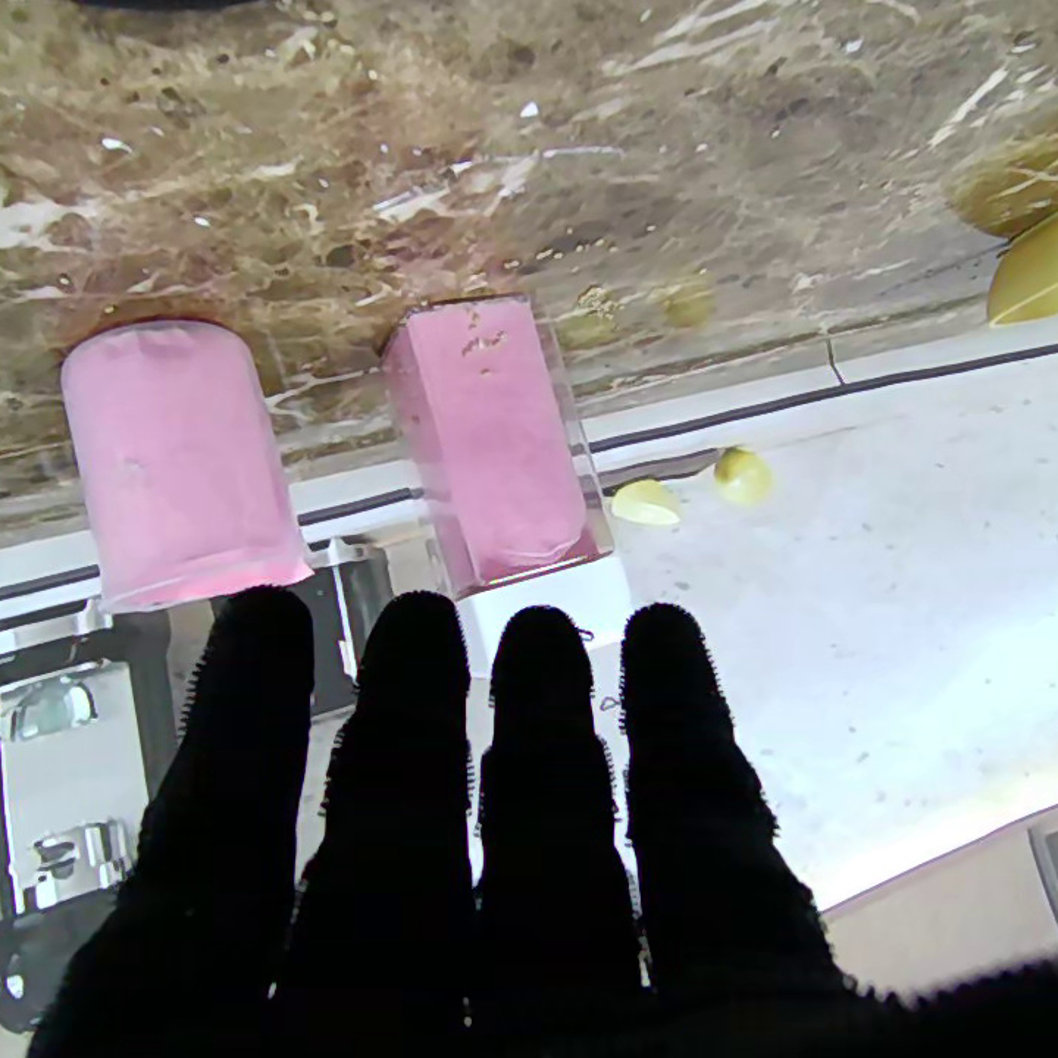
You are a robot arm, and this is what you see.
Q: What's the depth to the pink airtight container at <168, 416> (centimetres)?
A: 23.5 cm.
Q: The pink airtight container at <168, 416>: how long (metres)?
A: 0.083 m.
